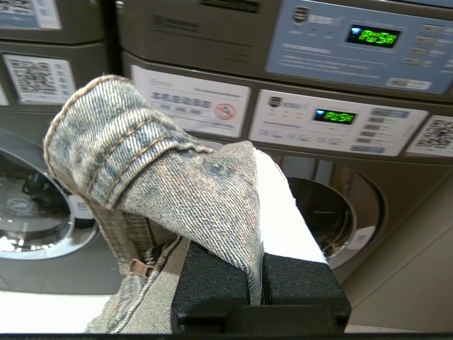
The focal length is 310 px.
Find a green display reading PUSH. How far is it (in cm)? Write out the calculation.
Location: (366, 36)
Edge pixels: (348, 33), (397, 40)
Apparent size = √((397 - 348)² + (40 - 33)²) = 49 px
Real size ≈ 6.8 cm
Depth = focal length · real size / apparent size = 310 · 6.8 / 49 = 43.0 cm
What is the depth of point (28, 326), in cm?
107.3
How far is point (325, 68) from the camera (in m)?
0.45
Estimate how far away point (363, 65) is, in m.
0.45
